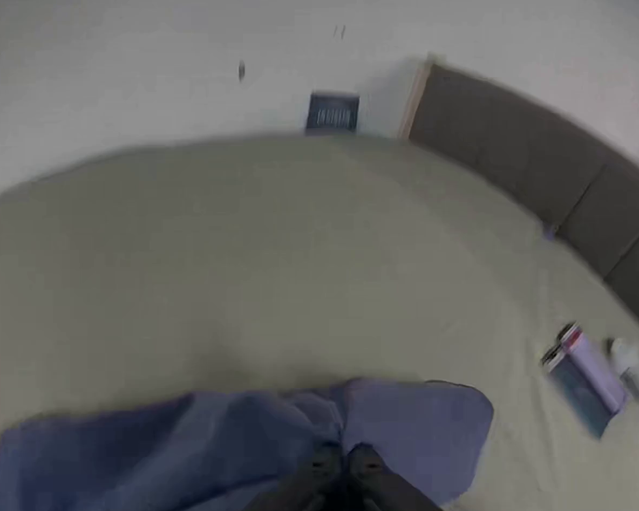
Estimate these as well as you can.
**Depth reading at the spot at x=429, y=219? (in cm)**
approximately 53.3 centimetres

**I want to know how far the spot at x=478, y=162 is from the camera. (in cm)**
approximately 75.1 centimetres

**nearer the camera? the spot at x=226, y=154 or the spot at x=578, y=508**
the spot at x=578, y=508

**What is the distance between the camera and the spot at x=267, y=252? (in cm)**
approximately 38.9 centimetres

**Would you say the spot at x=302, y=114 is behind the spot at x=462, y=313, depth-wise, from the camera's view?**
yep

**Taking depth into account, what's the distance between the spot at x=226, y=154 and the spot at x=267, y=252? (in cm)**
approximately 37.4 centimetres

